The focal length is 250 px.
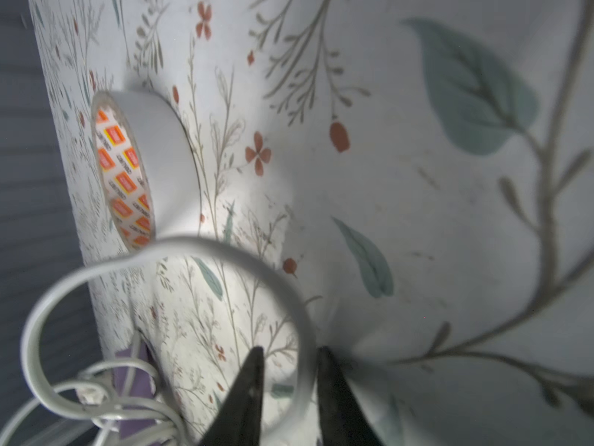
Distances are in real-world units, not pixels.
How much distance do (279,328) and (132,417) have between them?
0.233m

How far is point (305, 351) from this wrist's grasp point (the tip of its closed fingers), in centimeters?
0.6

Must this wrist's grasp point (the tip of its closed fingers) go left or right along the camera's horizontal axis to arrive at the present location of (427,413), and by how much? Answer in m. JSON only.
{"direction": "right", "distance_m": 0.039}

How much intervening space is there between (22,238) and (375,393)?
25.35 inches

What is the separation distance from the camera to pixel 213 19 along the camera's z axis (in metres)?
0.094

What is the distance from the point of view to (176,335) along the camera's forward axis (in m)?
0.216

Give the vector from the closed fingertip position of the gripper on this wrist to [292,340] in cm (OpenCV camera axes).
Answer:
(-0.1, -0.1, 1.4)

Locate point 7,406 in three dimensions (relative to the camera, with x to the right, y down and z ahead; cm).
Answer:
(-70.3, 41.7, 60.1)

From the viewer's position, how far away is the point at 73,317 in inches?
23.94

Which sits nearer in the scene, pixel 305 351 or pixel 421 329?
pixel 421 329

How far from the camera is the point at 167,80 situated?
12.5 cm

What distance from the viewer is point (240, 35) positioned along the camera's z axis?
8.8cm

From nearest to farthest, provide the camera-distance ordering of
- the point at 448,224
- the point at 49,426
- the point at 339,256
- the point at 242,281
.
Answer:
1. the point at 448,224
2. the point at 339,256
3. the point at 242,281
4. the point at 49,426

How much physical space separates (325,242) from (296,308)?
3.1 cm

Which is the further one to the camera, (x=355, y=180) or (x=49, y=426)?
(x=49, y=426)

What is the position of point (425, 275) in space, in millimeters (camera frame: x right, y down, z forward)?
(33, 13, 66)

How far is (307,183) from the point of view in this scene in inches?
3.30

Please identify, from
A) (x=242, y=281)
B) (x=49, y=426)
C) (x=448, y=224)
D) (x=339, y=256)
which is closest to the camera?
(x=448, y=224)

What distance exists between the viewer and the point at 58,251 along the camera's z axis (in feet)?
1.655

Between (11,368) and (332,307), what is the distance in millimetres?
856

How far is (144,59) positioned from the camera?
136 millimetres

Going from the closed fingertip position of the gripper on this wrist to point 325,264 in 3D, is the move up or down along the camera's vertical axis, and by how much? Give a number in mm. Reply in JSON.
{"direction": "up", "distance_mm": 36}

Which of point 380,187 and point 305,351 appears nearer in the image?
point 380,187

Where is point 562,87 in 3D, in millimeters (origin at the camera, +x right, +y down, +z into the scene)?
(45, -21, 43)

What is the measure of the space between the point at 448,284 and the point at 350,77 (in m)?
0.056

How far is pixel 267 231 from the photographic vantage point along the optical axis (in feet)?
0.338

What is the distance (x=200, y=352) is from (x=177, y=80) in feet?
0.561
